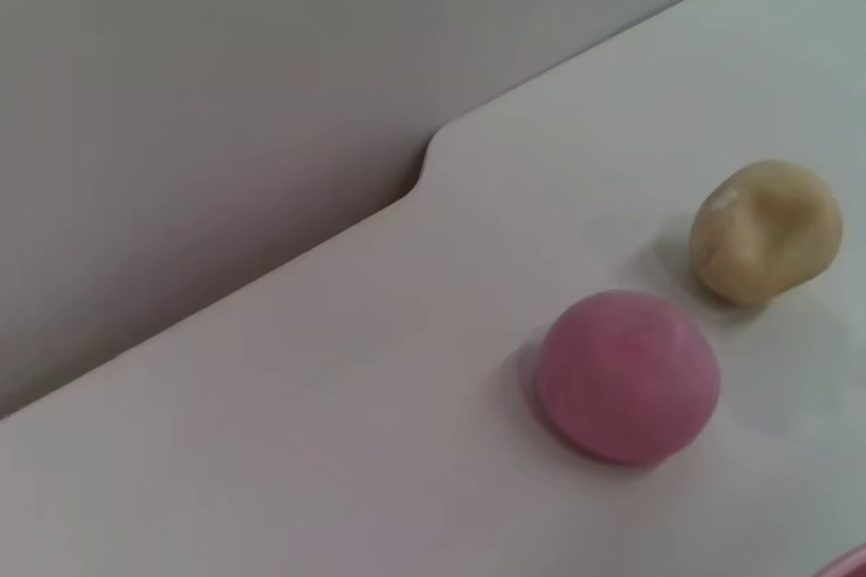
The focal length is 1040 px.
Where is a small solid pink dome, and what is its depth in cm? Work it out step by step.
Position in the image: (627, 368)
Opposite edges: (564, 313), (691, 440)
Apparent span = √((691 - 564)² + (440 - 313)²) = 180 px
Physical span ≈ 6.4 cm
Depth = focal length · physical span / apparent span = 1040 · 6.4 / 180 = 37.0 cm
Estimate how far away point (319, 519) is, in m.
0.339
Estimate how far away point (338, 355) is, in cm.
38.8
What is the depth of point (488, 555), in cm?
34.3
